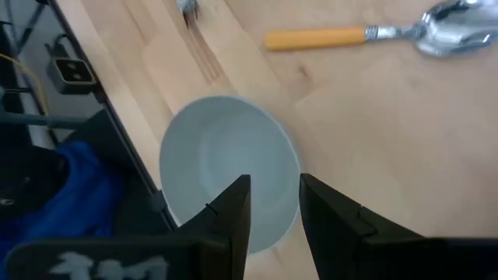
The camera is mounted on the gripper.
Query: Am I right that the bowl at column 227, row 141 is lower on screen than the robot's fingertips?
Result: No.
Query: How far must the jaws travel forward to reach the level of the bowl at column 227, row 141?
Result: Approx. 177 mm.
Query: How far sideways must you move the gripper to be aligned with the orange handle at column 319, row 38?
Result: 53 mm right or so.
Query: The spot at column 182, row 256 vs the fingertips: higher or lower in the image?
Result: In the image, the spot at column 182, row 256 appears lower than the fingertips.
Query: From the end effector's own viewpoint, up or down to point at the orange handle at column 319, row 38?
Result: That's a move up.
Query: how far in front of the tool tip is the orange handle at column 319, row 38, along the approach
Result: That'd be 155 mm.
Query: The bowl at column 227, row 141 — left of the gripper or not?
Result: yes
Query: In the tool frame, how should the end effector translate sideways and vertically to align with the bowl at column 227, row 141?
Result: Move the gripper 37 mm left and 46 mm down.
